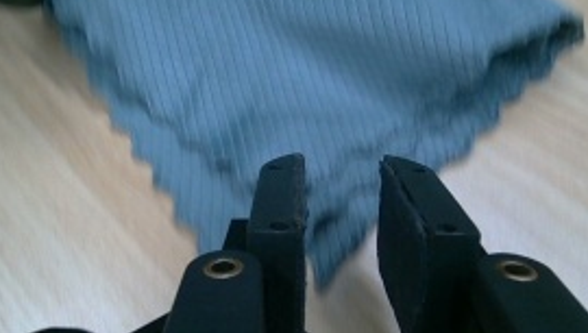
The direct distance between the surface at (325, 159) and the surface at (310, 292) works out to 3.5 cm.
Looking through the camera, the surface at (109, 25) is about 14.7 cm away.
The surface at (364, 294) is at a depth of 11.8 cm.
